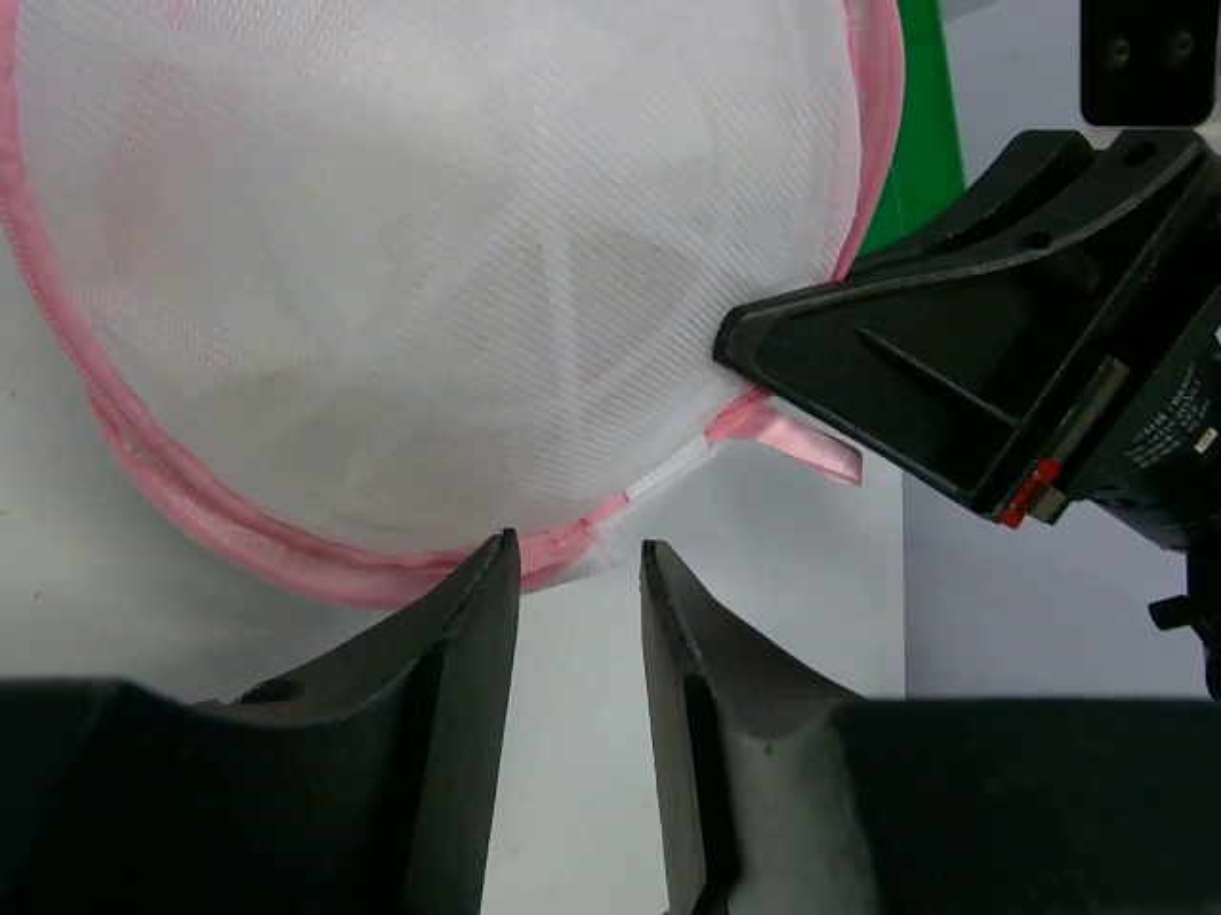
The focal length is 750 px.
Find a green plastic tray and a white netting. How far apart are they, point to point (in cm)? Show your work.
Green plastic tray: pixel (926, 170), depth ≈ 67.7 cm
White netting: pixel (413, 258), depth ≈ 12.7 cm
Offset in the image plane ≈ 39.9 cm
Depth offset = 67.7 − 12.7 = 55.0 cm
Distance = √(offset in the image plane² + depth offset²) = √(39.9² + 55.0²) = 67.9 cm
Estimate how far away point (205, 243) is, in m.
0.116
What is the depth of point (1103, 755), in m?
0.032
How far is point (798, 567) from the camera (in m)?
0.499
